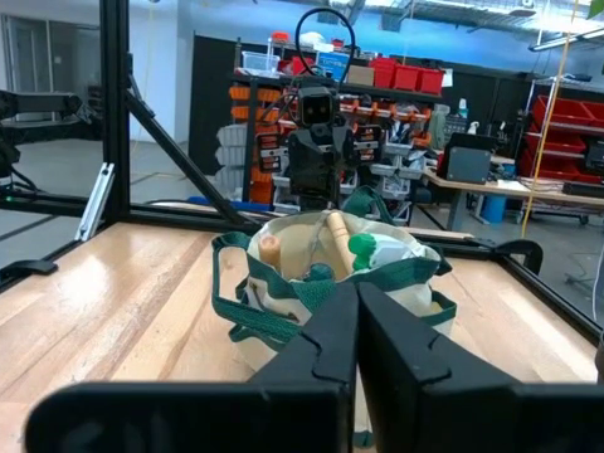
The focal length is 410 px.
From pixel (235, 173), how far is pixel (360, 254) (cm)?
About 272.4 cm
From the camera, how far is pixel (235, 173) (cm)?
About 292.9 cm
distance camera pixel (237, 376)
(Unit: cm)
About 37.8 cm
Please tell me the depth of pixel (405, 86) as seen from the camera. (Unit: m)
About 2.193 m
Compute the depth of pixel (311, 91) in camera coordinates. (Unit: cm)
About 57.8 cm
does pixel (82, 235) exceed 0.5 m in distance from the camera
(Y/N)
Y
